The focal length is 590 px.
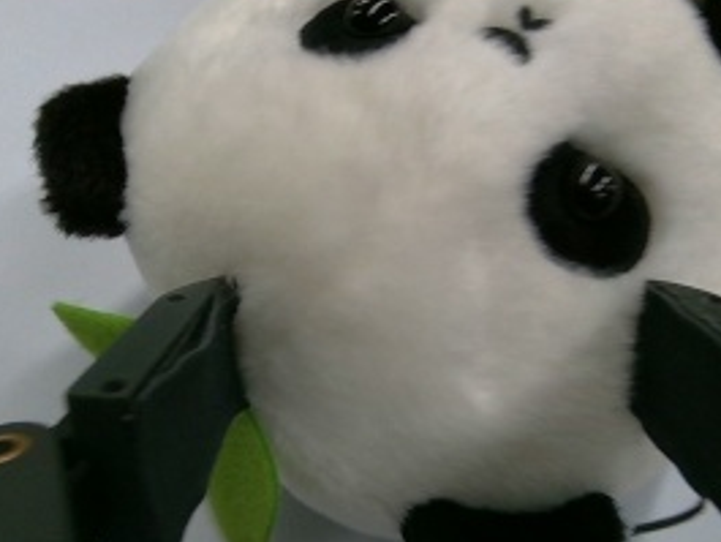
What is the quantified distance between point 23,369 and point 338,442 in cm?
9.0

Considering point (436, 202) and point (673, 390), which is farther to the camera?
point (436, 202)

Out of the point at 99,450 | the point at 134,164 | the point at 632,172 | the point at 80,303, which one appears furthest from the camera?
the point at 80,303

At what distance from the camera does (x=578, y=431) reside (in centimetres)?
9.2

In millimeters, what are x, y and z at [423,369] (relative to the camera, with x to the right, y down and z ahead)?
(11, 17, 103)

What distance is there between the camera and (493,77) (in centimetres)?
10.3

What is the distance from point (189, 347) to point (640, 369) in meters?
0.07

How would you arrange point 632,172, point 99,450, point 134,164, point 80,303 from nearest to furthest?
point 99,450
point 632,172
point 134,164
point 80,303

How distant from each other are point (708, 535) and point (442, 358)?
0.388 ft

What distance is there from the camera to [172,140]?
113 mm

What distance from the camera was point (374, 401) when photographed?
106 mm

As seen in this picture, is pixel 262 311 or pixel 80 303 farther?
pixel 80 303

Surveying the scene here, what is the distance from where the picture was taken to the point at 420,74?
105 mm

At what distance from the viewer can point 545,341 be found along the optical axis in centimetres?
9.0

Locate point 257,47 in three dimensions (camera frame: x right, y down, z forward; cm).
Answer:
(-1.7, -3.7, 9.9)

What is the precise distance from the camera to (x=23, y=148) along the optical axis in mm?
196

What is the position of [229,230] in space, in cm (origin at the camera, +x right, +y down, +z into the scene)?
(-2.3, -0.7, 10.8)

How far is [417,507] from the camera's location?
97 mm

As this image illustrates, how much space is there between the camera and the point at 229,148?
11.5 centimetres

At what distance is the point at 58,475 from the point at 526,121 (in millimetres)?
86

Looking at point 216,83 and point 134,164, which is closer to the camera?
point 216,83

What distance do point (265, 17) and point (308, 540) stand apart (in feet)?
0.37
